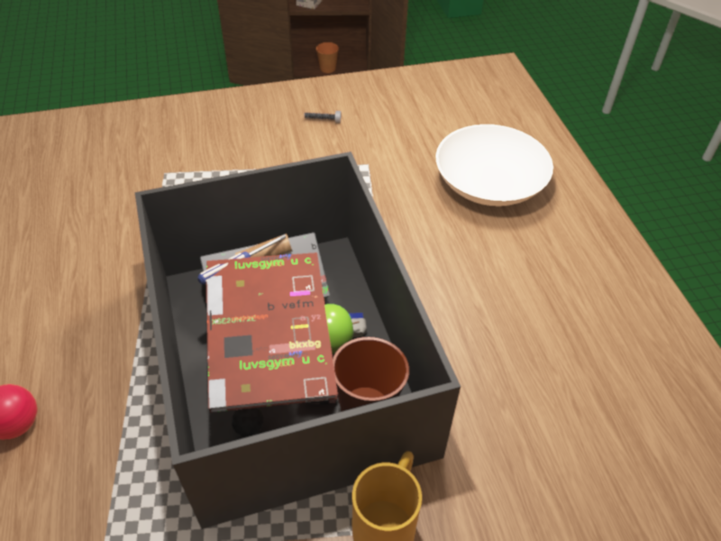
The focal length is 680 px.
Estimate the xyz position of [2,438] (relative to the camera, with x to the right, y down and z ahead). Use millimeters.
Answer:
(-435, 204, 827)

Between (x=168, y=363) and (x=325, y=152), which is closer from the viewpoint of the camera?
(x=168, y=363)

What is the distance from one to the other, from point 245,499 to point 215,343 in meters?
0.18

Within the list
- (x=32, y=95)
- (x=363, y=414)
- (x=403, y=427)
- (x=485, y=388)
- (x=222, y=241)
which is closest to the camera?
(x=363, y=414)

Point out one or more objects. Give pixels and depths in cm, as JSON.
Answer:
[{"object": "bolt", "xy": [324, 116], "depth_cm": 127.3}, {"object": "bowl", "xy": [494, 164], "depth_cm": 120.3}, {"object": "cup", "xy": [369, 372], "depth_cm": 86.6}, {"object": "plug", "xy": [359, 326], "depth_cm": 94.7}]

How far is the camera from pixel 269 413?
0.88 metres

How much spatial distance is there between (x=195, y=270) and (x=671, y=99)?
2133 millimetres

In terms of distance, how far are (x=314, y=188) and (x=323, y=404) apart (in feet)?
1.01

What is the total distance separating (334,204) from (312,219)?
0.138 ft

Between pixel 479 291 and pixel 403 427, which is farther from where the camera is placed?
pixel 479 291

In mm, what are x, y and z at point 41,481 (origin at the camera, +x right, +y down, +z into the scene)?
(-384, 254, 818)

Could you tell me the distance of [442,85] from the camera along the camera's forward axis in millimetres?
1367

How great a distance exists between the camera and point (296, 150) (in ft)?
4.03

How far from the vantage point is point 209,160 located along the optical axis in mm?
1207

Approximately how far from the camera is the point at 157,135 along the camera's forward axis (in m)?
1.25

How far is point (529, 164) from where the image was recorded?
46.50 inches

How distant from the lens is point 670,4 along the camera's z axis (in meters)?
2.08

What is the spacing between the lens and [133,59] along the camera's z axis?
263.7 centimetres
